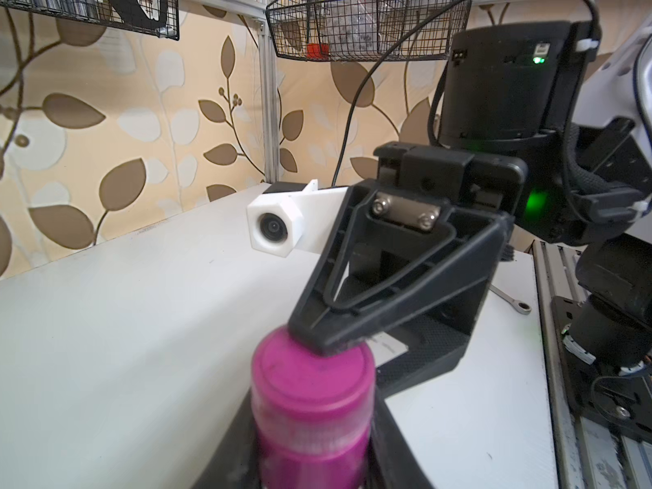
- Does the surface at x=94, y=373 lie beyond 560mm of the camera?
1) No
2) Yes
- 1
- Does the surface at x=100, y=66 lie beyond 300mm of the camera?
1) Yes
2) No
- 1
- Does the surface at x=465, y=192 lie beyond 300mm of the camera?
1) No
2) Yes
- 1
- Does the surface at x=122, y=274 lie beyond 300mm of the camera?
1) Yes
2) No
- 1
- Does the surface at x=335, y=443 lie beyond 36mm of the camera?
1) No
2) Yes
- 2
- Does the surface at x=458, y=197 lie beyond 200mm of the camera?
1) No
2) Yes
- 1
